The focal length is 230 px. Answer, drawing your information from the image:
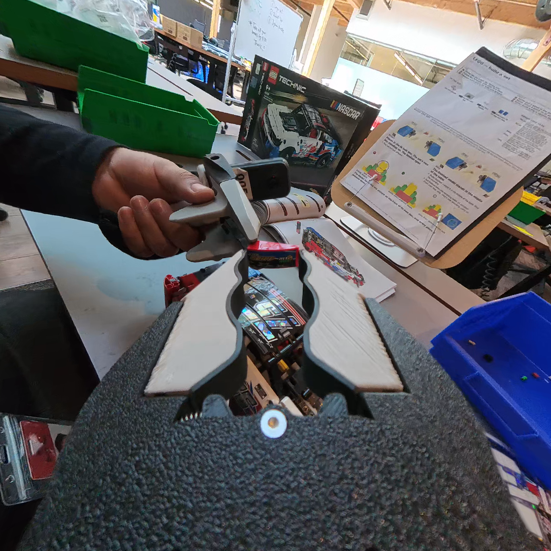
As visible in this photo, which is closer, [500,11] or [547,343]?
[547,343]

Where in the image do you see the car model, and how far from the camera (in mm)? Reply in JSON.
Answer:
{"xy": [271, 322], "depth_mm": 231}

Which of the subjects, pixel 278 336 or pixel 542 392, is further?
pixel 542 392

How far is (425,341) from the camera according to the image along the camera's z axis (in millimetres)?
405

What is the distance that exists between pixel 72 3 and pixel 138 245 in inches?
28.98

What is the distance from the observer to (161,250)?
0.22 meters

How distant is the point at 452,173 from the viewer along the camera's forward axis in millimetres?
501

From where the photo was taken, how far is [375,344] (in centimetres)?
7.6

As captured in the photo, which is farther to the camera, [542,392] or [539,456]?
[542,392]

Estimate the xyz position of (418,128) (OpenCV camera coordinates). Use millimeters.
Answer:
(330, -337, 532)

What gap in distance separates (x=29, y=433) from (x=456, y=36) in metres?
7.82

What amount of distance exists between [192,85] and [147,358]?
1392 mm

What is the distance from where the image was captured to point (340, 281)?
106 mm

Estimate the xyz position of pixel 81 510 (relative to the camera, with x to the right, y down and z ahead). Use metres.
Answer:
(-0.033, 0.040, 0.040)

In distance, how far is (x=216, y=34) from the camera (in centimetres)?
411.8

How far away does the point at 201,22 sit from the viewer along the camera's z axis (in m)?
4.11

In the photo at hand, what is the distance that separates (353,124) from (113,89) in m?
0.63

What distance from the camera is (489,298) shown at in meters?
2.17
